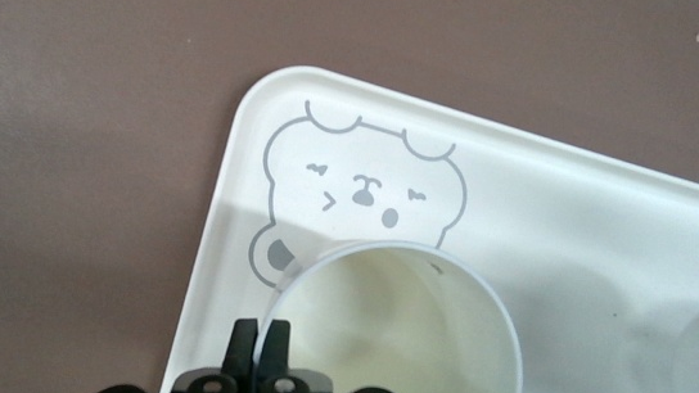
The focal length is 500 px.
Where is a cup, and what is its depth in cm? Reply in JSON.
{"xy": [397, 317], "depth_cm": 20.5}
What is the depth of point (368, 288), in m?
0.215
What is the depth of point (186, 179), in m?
0.233
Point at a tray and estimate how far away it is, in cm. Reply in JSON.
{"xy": [583, 238], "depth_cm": 25.5}
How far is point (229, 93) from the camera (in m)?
0.237
